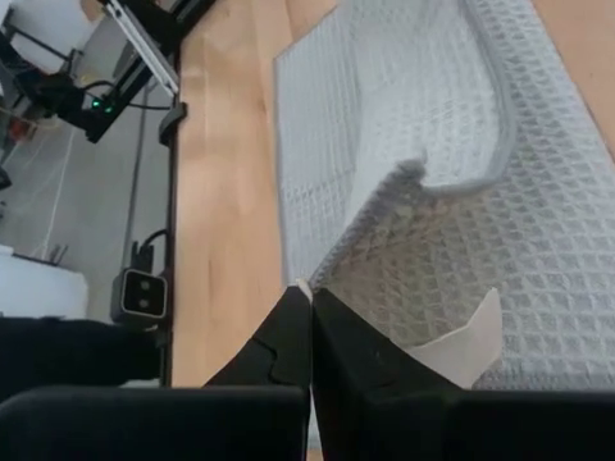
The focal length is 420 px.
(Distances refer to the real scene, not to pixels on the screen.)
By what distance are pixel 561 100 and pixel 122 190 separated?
2.715 meters

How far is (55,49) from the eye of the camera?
4.642 meters

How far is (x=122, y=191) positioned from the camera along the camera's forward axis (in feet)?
8.434

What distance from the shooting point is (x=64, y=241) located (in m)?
2.992

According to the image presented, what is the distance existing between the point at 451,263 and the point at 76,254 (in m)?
3.062

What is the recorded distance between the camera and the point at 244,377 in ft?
0.197

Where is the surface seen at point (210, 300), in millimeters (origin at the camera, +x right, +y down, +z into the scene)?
(-86, 62, 362)

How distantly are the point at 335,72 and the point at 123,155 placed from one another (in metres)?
2.754

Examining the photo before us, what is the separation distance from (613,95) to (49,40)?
5.811 m

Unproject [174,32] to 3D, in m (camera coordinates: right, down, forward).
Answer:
(-0.201, -0.298, 0.609)

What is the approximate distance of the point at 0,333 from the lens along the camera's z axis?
2.405 feet

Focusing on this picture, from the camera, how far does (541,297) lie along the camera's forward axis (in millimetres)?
176

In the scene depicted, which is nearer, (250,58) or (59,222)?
(250,58)

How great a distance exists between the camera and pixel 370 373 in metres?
0.065

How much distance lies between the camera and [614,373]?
15.9 cm

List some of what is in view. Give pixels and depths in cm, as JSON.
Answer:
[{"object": "small white tag", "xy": [469, 336], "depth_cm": 17.4}]

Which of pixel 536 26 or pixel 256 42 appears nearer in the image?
pixel 536 26

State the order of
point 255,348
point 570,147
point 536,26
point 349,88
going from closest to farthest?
point 255,348 < point 570,147 < point 536,26 < point 349,88
